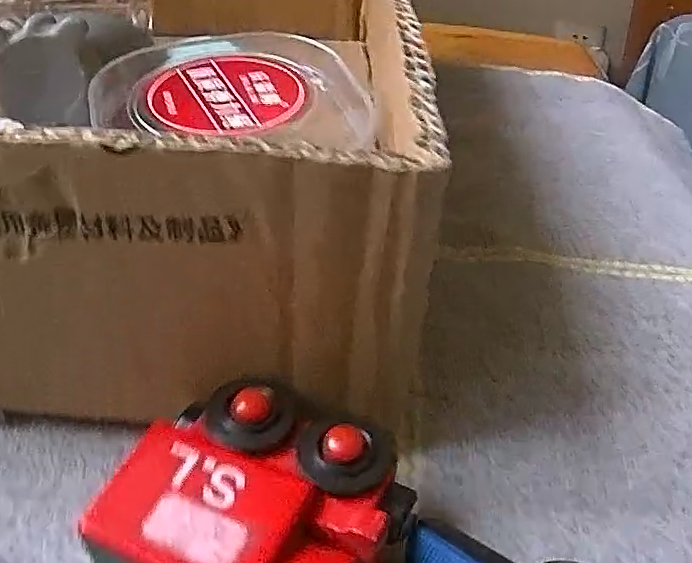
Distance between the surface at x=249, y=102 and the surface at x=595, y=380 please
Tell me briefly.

Roughly 120 mm.

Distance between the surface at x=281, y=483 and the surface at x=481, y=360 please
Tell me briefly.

Roughly 88 mm.

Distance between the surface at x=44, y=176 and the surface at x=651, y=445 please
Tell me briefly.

Roughly 160 mm.

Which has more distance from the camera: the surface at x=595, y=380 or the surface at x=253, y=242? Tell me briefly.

The farther one is the surface at x=595, y=380.

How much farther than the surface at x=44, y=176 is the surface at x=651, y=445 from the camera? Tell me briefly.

Roughly 59 mm farther from the camera.

